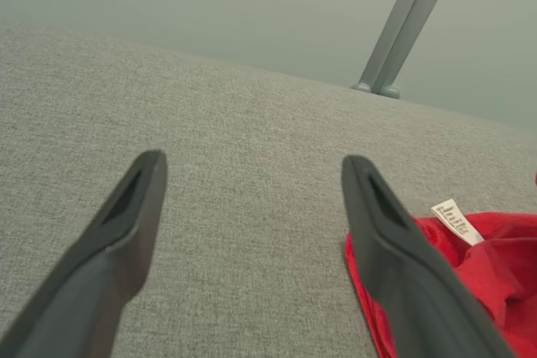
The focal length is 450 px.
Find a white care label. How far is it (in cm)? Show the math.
Pixel: (447, 211)
Endpoints: (440, 203), (479, 242)
Size in pixels = √((479 − 440)² + (242 − 203)²) = 55 px
Real size ≈ 3.5 cm
Depth = focal length × real size ÷ size in pixels = 450 × 3.5 ÷ 55 = 28.6 cm
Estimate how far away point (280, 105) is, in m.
0.37
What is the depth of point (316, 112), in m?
0.37
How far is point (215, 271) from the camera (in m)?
0.22
